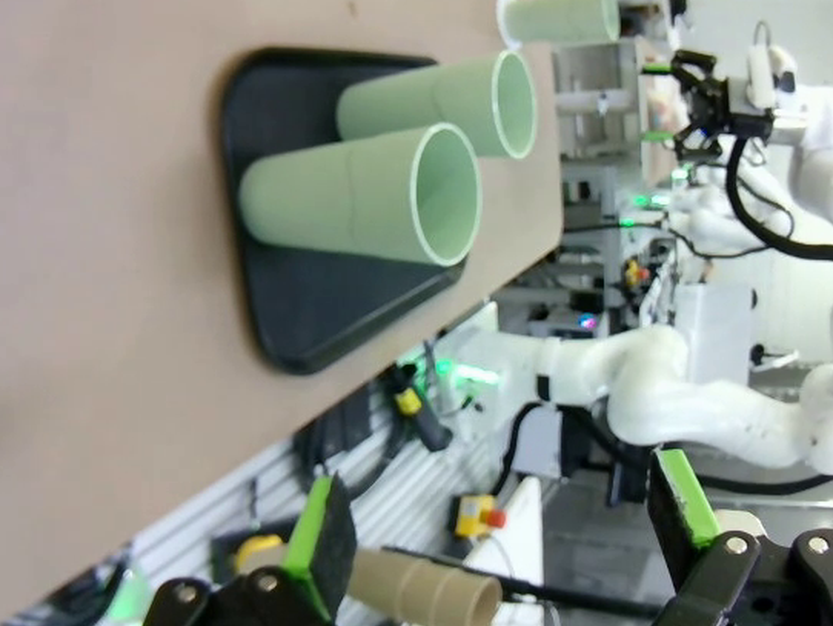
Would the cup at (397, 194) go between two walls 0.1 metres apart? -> yes
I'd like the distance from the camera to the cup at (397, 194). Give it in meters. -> about 0.306 metres
